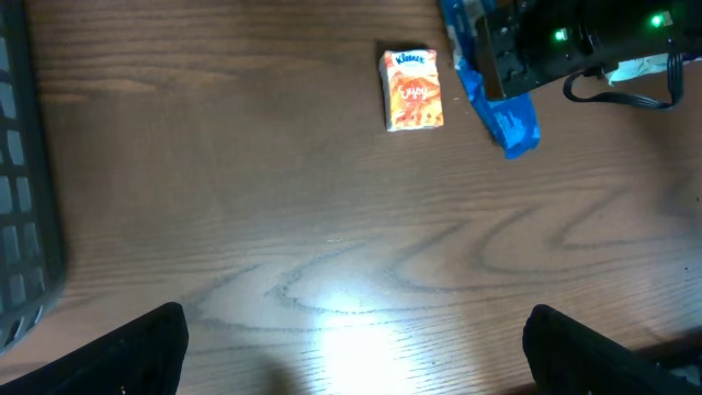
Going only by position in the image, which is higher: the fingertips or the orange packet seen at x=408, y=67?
the orange packet seen at x=408, y=67

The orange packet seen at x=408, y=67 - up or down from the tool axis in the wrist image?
up

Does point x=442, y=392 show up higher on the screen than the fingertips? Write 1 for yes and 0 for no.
0

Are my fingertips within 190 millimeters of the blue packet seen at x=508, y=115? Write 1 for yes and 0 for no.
0

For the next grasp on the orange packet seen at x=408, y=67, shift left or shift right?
right

